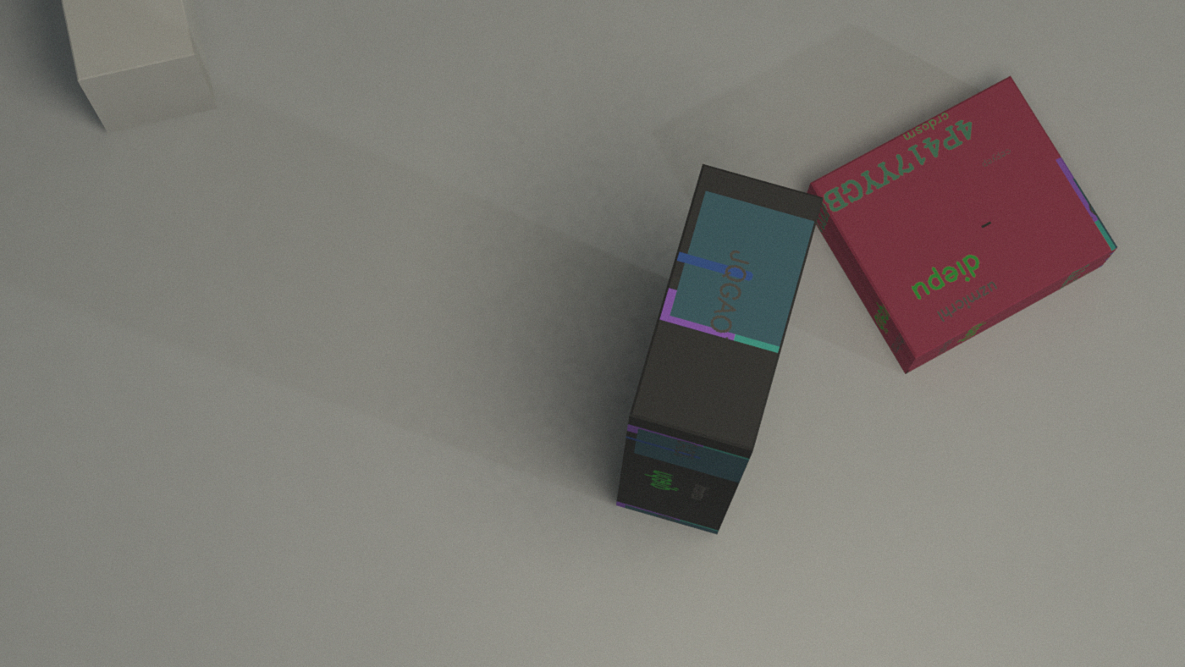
**Say the depth of the box at pixel column 715, row 347. Roughly is fine.**
0.75 m

**Camera distance of the spot at pixel column 52, row 101? Roughly is fine.**
0.94 m

**Determine whether the spot at pixel column 283, row 643 is located at a distance greater than 0.4 m from the camera.**
yes

**Under 2 m from the camera, the spot at pixel column 96, row 446?**
yes

**depth from camera for the spot at pixel column 895, row 310
Roughly is fine.**
0.90 m

**Range to the spot at pixel column 359, row 652? Roughly is fine.**
0.89 m

